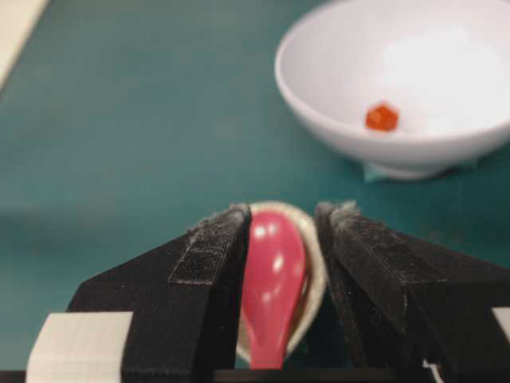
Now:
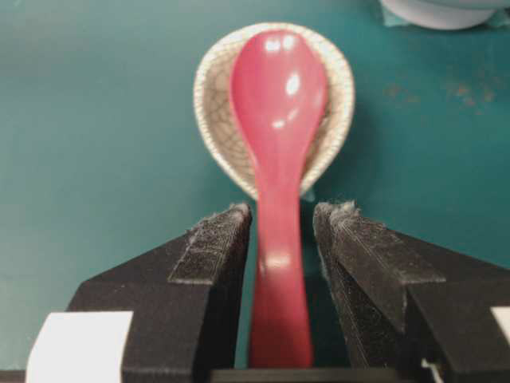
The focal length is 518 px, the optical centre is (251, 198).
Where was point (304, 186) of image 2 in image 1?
[289, 350]
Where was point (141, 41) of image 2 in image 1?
[168, 218]
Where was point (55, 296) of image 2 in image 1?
out of view
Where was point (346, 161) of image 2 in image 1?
[333, 312]
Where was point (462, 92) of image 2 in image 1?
[434, 236]
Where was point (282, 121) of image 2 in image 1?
[270, 295]
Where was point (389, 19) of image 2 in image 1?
[369, 174]
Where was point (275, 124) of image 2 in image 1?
[264, 298]
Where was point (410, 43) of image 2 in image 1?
[388, 194]
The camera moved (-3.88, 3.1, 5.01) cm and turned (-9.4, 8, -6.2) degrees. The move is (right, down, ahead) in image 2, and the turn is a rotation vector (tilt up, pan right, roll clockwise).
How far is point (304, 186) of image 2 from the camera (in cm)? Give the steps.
In image 1: (289, 350)
Lens distortion: small
Without the rotation = (289, 350) rotated by (9.4, -8, 6.2) degrees = (205, 261)
Parallax in x = 205 − 304 = -99 px
Pixels from centre = 205 − 251 = -46 px
Depth = (focal length × move right − pixels from centre × move ahead) ÷ parallax = (518 × (-3.88) − (-46) × 5.01) ÷ (-99) = (-2009.84 − (-230.46)) ÷ (-99) = -1779.38 ÷ (-99) = 18.0 cm
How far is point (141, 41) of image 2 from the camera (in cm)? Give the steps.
In image 1: (168, 218)
Lens distortion: small
Without the rotation = (168, 218) rotated by (9.4, -8, 6.2) degrees = (93, 118)
Parallax in y = 118 − 41 = 77 px
Pixels from centre = 118 − 198 = -80 px
Depth = (focal length × move down − pixels from centre × move ahead) ÷ parallax = (518 × 3.1 − (-80) × 5.01) ÷ 77 = (1605.8 − (-400.8)) ÷ 77 = 2006.6 ÷ 77 = 26.1 cm
